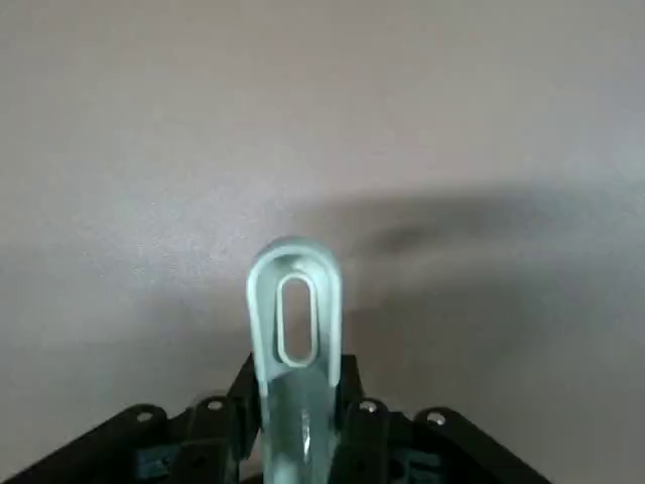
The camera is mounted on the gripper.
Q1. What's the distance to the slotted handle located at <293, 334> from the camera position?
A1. 0.225 m

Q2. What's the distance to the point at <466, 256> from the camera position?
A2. 0.225 m

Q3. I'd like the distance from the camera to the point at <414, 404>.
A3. 0.229 m

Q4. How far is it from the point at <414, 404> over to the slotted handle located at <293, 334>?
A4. 0.083 m

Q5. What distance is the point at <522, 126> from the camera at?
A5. 0.221 m

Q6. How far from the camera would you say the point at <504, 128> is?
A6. 0.221 m

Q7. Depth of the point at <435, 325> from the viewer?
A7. 0.227 m

